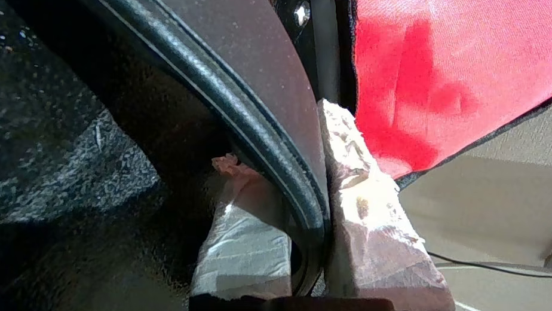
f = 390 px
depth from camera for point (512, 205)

Approximately 41.3 centimeters

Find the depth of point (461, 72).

Approximately 20.5 centimeters

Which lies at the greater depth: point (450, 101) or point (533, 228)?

Point (533, 228)

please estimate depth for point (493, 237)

Approximately 47.6 centimeters

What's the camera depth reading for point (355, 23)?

Approximately 16.0 centimeters

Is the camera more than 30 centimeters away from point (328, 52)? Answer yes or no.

No

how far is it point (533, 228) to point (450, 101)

Approximately 29.8 centimeters

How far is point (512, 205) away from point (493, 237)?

Approximately 8.0 centimeters

